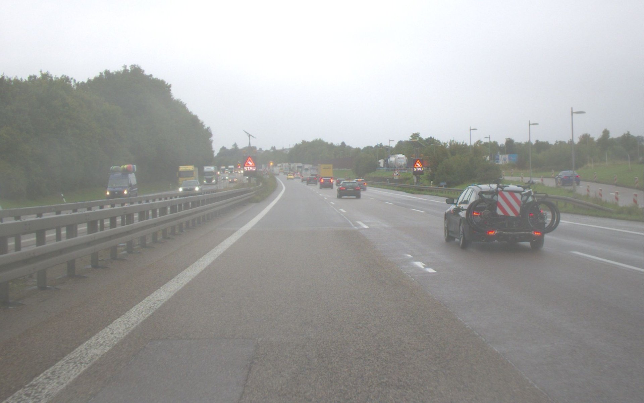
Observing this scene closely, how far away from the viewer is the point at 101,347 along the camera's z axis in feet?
34.9

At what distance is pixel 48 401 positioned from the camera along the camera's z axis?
313 inches

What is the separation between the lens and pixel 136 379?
8.81m

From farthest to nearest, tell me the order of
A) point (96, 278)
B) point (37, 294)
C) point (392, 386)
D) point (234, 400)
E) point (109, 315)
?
1. point (96, 278)
2. point (37, 294)
3. point (109, 315)
4. point (392, 386)
5. point (234, 400)

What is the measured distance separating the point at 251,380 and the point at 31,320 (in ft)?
15.0

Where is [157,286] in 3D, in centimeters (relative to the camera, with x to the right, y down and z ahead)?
(-233, 127, 1656)

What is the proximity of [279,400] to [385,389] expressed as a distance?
0.86 meters

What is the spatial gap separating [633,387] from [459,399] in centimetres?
151

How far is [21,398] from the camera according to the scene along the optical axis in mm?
8007

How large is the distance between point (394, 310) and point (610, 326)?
2.70 metres

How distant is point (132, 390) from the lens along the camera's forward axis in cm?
839

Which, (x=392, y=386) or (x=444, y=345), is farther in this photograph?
(x=444, y=345)

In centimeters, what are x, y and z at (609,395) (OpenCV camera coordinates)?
(208, 141, 824)

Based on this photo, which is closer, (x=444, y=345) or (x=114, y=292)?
(x=444, y=345)

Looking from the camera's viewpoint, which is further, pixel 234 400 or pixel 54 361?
pixel 54 361

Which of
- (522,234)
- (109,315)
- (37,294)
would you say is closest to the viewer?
(109,315)

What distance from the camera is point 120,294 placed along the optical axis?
15467 mm

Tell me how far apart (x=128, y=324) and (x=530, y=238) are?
495 inches

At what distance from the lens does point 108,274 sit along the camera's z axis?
1872cm

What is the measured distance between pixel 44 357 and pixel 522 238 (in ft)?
48.2

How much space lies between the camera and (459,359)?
9.93 meters

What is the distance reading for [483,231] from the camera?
23.4m

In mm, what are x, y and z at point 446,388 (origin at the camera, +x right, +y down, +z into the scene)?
(947, 1417, 8579)
